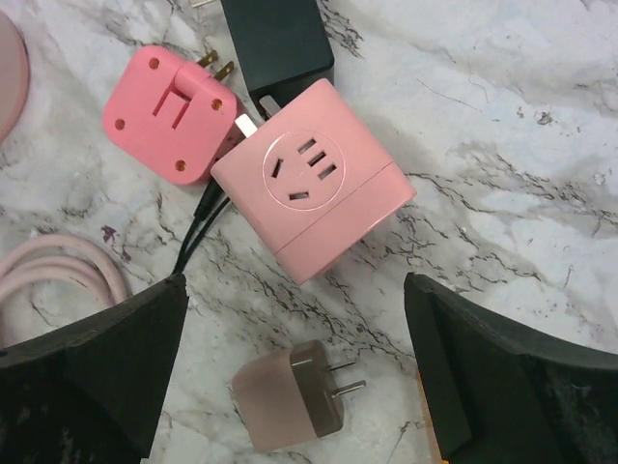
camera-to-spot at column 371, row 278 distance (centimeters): 20.2
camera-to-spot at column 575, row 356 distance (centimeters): 7.0
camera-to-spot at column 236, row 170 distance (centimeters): 14.8
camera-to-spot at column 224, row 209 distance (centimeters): 20.8
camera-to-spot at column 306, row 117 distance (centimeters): 14.5
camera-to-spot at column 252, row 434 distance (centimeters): 18.0
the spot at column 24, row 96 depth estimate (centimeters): 21.6
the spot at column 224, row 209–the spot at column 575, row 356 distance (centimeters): 17.3
